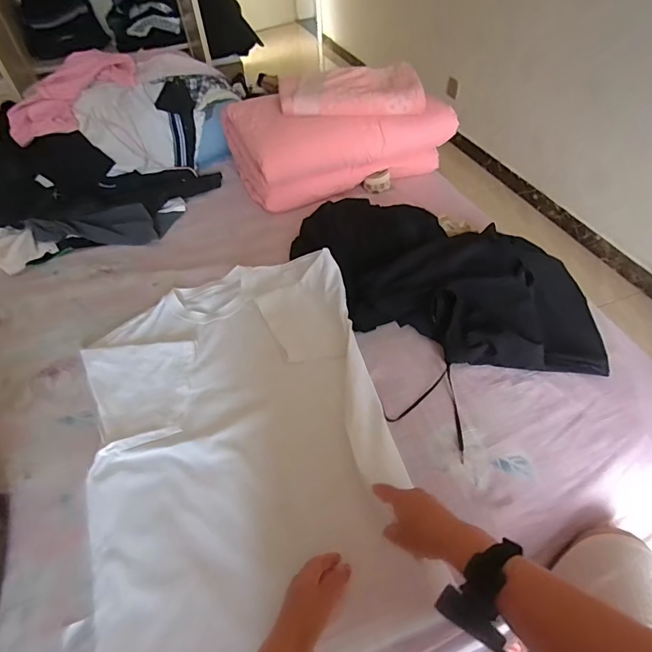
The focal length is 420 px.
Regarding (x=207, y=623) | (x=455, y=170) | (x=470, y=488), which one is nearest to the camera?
(x=207, y=623)

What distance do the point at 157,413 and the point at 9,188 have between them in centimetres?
84.3

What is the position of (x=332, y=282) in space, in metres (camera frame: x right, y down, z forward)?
(0.013, -0.092, 0.887)

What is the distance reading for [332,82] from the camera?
113.7 cm

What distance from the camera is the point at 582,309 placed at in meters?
0.844

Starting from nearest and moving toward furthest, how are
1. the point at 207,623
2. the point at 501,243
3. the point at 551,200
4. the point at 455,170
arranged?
the point at 207,623, the point at 501,243, the point at 551,200, the point at 455,170

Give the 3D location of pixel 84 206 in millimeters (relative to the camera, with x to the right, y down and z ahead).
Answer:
(-645, -320, 1128)

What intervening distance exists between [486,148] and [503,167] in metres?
0.173

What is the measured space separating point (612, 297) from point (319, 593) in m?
1.600

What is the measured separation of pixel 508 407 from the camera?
0.724 meters

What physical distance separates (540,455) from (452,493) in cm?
15.9

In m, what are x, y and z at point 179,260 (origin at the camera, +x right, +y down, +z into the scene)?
(-0.365, -0.164, 1.054)

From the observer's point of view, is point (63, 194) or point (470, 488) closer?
point (470, 488)

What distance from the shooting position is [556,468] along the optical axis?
0.663 m

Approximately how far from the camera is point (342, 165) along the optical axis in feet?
3.658

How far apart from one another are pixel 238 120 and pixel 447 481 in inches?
40.38

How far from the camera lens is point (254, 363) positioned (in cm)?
80.9

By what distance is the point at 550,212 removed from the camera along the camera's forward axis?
1875 mm

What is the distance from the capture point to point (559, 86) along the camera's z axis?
180.8 centimetres

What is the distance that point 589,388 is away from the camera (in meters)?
0.742

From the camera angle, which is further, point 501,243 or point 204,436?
point 501,243

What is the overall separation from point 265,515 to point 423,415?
0.304 meters

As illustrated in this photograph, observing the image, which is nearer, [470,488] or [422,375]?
[470,488]
